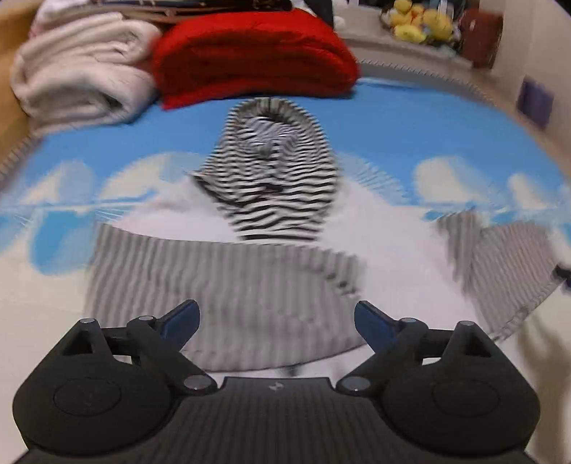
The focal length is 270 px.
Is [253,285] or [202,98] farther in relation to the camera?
[202,98]

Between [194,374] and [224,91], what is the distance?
2.508ft

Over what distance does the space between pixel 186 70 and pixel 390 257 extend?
2.213 ft

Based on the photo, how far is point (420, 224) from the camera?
380 millimetres

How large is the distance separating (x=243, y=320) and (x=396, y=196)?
0.33m

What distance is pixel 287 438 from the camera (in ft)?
0.14

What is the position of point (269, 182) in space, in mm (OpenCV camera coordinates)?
(-26, -81, 433)

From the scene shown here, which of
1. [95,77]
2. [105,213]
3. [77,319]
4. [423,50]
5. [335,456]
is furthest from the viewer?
[423,50]

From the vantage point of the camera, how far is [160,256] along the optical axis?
33.5 cm

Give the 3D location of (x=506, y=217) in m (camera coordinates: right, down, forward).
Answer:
(0.454, -0.034, 0.415)

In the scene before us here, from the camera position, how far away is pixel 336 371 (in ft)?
0.82

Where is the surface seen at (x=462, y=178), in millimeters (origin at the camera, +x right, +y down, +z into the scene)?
(384, -117, 486)

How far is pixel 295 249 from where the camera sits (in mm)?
351

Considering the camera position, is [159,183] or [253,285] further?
[159,183]

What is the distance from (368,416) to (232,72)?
76.8 centimetres

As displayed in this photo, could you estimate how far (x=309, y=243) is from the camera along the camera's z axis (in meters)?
0.36

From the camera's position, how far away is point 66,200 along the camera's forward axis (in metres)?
0.43

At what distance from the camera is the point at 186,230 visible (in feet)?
1.22

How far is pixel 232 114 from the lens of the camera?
54.0cm

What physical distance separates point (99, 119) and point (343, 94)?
0.75 metres

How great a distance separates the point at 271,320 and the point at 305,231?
13.9 centimetres

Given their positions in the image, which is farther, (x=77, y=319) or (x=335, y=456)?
(x=77, y=319)

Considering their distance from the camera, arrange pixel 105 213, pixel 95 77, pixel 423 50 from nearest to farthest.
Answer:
pixel 105 213, pixel 95 77, pixel 423 50
